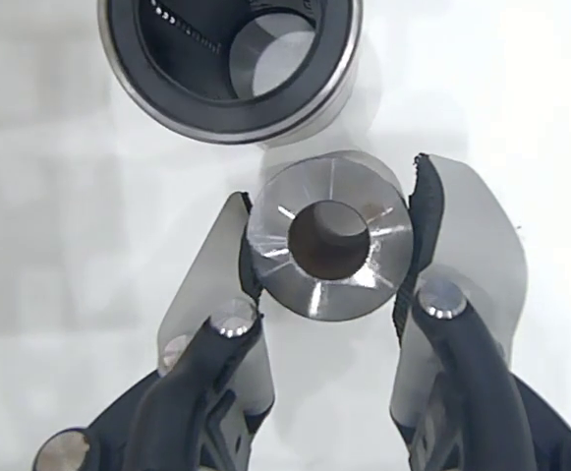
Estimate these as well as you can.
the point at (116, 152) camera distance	169 millimeters
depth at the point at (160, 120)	92 millimeters
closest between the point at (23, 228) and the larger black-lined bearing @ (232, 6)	the larger black-lined bearing @ (232, 6)
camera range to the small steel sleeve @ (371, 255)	102 millimeters
